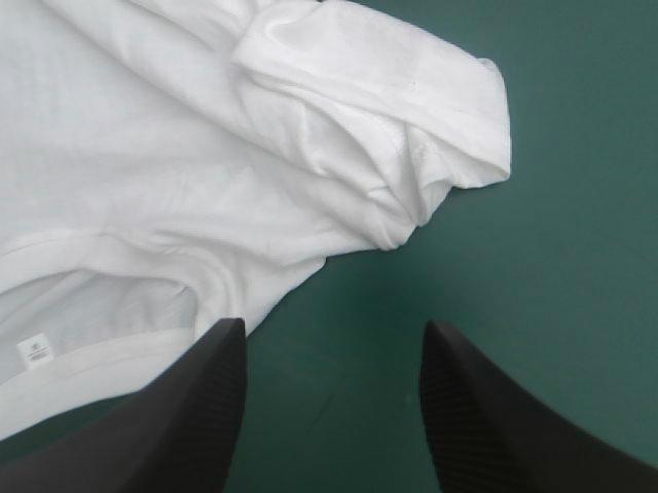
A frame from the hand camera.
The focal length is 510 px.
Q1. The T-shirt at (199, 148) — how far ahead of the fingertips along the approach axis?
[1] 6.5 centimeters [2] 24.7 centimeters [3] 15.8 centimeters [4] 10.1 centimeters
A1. 3

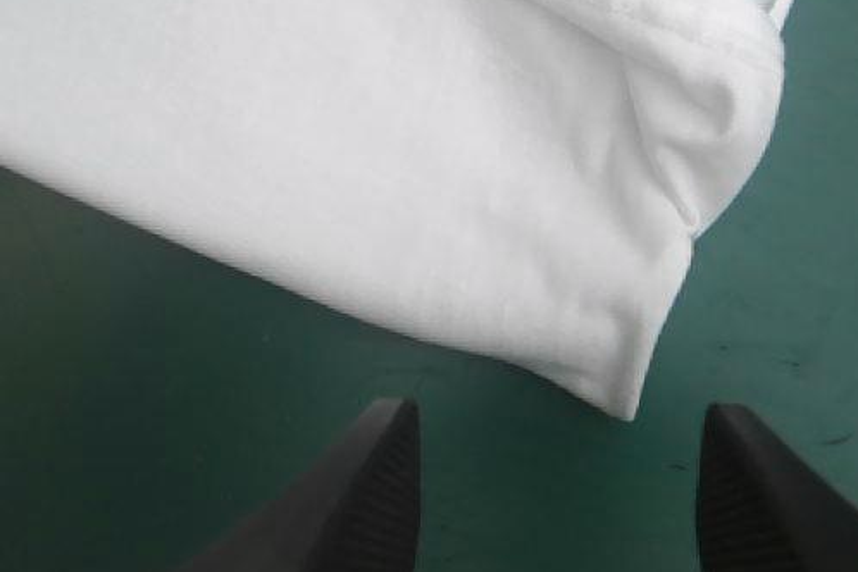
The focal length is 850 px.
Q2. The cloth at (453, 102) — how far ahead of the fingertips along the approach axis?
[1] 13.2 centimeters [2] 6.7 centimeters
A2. 1

